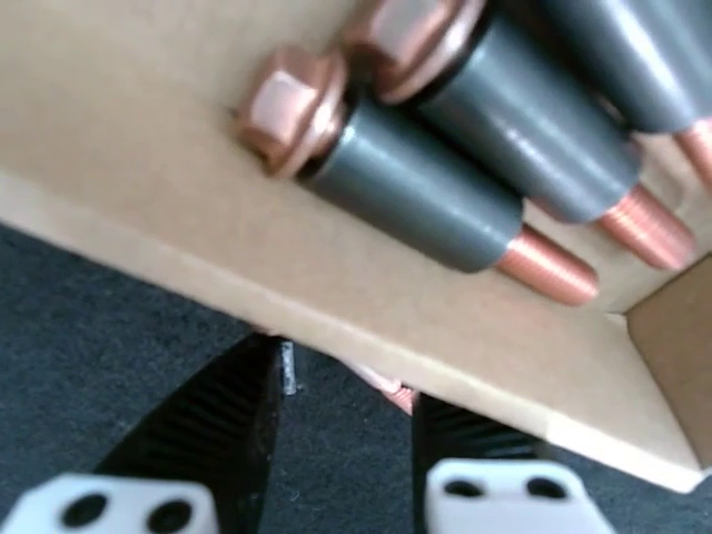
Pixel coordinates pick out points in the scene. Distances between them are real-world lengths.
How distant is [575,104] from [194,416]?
94mm

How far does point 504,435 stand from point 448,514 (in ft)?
0.083

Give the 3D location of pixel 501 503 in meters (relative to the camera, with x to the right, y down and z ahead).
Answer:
(0.022, 0.036, 0.076)

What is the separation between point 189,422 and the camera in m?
0.094

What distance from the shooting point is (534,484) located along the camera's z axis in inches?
3.18

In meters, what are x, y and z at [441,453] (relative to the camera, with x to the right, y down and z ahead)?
(0.014, 0.033, 0.087)

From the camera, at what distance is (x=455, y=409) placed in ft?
0.319

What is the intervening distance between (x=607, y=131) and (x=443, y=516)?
0.257ft

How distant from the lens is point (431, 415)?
96 mm

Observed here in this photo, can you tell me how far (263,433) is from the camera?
0.104 m

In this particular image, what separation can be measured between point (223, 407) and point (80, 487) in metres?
0.029

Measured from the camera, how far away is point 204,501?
7.5cm

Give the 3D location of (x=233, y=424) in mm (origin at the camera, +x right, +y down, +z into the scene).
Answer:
(-24, 31, 95)

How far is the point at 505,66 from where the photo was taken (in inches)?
3.56

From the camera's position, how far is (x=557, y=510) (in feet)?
0.246

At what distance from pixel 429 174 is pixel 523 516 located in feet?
0.203

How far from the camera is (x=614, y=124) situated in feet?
0.335
